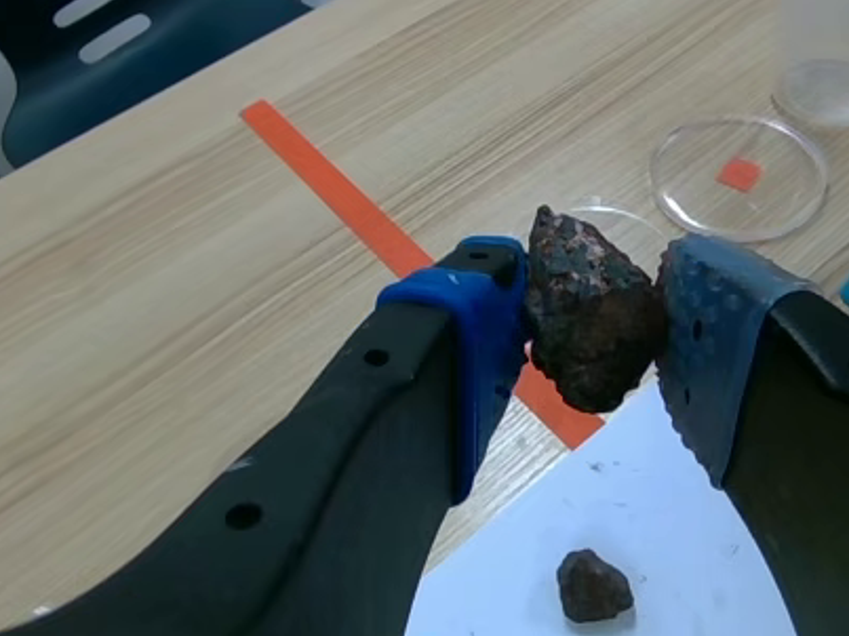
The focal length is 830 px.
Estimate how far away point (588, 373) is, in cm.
13.9
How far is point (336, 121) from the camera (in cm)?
51.5
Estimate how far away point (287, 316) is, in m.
0.421
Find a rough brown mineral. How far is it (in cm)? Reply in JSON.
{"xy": [593, 304], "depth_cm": 13.6}
